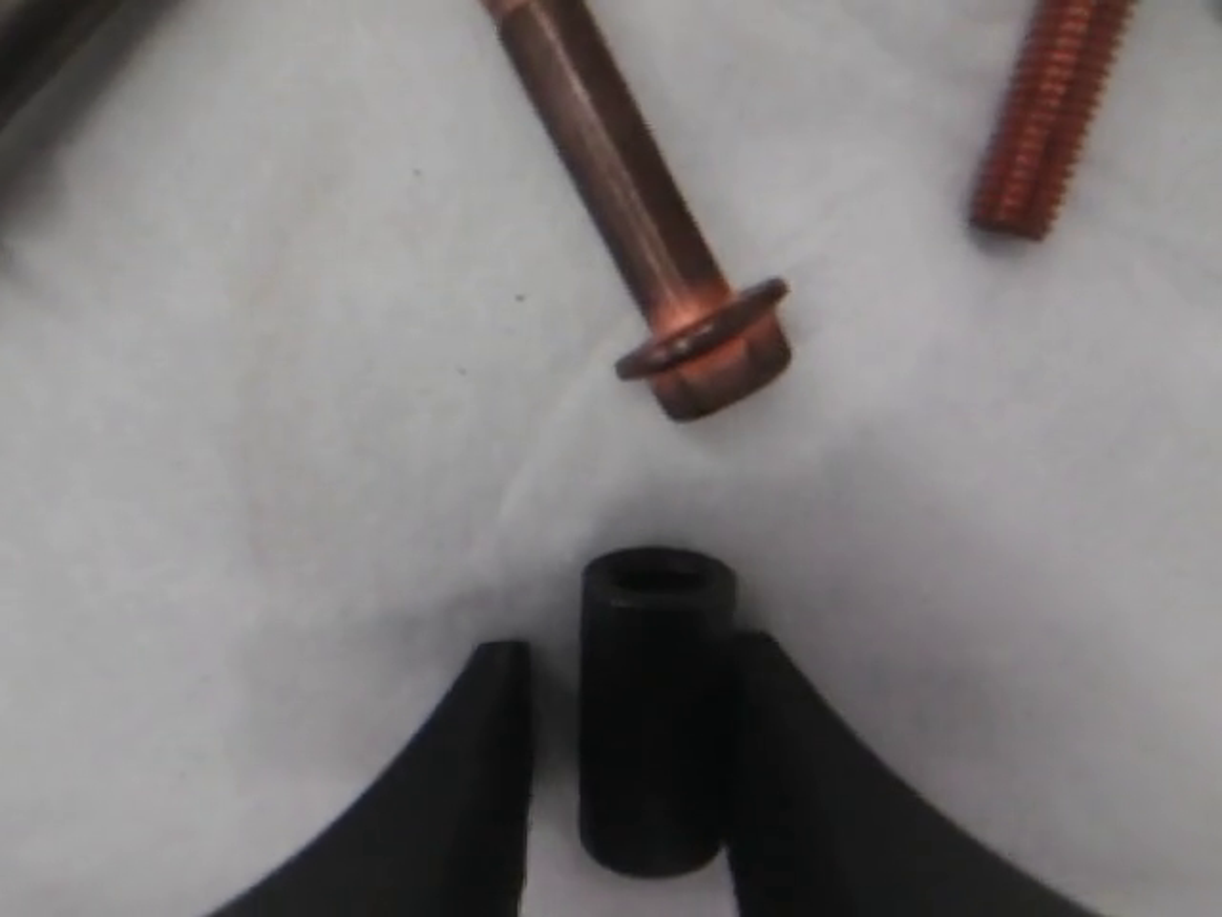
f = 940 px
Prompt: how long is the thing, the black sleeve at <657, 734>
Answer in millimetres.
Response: Approximately 36 mm

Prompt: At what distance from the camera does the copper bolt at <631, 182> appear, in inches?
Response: Approximately 3.7 in

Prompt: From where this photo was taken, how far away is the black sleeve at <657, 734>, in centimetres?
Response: Approximately 10.1 cm

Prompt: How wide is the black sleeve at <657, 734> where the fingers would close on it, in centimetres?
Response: Approximately 1.7 cm

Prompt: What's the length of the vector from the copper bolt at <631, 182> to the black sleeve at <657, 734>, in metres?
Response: Approximately 0.058 m

